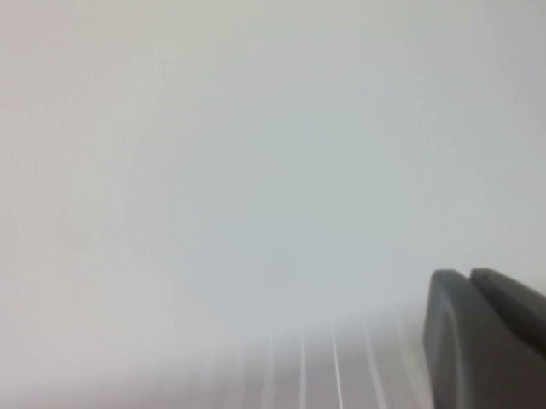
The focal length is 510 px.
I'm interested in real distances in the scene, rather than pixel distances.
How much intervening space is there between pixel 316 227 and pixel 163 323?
0.805ft

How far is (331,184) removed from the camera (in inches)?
23.96

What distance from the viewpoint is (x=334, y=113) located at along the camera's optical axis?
23.01 inches

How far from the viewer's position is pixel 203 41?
57.8 centimetres

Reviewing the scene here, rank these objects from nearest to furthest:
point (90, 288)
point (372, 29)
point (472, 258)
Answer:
point (372, 29), point (472, 258), point (90, 288)

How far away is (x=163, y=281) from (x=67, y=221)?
0.464 feet

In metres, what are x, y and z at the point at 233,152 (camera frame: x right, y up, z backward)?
(-0.039, 0.069, -0.610)

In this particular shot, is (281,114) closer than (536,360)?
No

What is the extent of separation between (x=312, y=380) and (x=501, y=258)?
0.266 m

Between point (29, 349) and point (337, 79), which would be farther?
point (29, 349)

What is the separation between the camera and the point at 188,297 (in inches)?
26.60

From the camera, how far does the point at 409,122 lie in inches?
22.82

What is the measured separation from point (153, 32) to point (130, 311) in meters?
0.355

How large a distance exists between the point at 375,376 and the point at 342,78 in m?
0.341

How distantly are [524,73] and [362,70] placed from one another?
0.562ft

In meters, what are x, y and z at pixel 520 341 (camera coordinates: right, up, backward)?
(0.036, -0.018, -0.073)

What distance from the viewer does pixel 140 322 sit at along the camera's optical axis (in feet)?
2.270

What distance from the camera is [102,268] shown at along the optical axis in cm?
67.0

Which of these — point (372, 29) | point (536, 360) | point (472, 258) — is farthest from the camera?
point (472, 258)

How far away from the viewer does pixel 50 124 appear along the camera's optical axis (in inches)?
24.52

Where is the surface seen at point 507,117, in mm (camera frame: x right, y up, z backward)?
(264, 102, -570)

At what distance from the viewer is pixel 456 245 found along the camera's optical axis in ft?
2.001

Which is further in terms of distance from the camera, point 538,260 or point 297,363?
point 297,363
